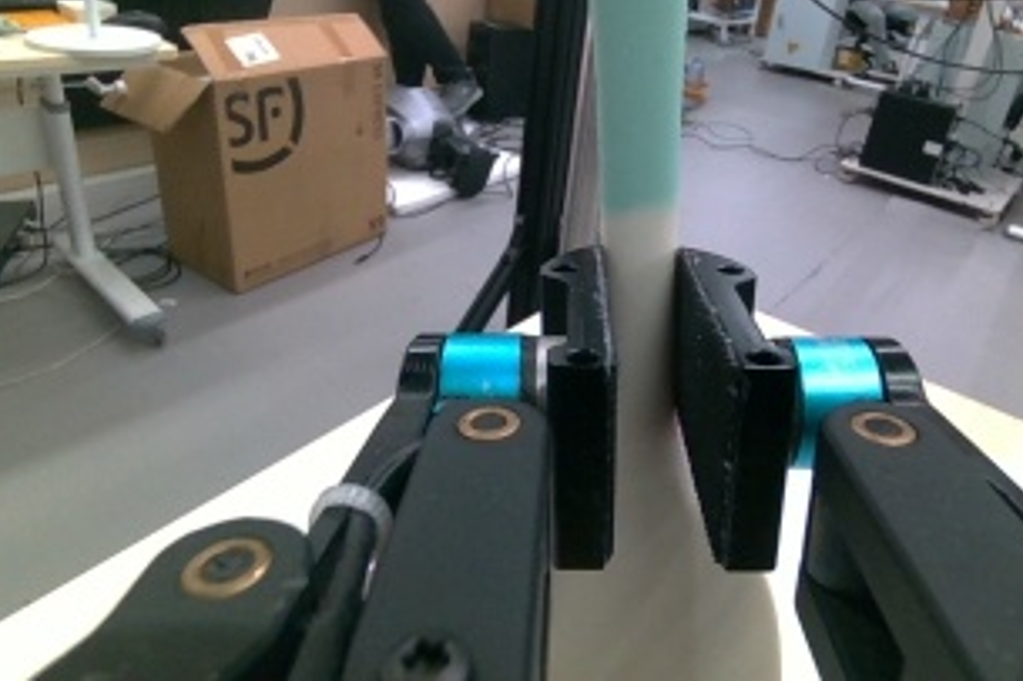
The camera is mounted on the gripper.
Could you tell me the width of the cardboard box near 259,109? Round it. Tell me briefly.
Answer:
About 0.6 m across.
